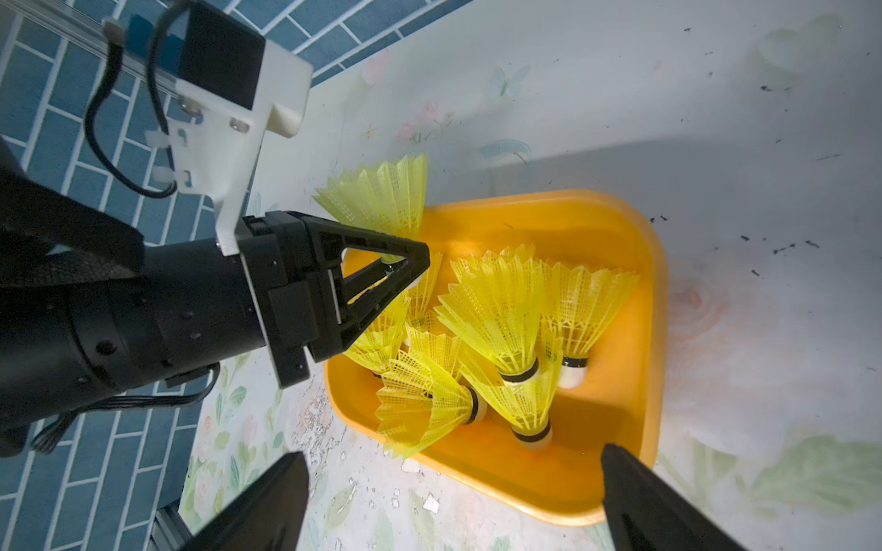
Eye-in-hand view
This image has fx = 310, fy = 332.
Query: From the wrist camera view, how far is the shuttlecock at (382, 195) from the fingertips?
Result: 16.2 centimetres.
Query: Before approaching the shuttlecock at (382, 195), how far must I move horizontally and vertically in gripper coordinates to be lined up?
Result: Left 4.3 centimetres, then up 4.5 centimetres.
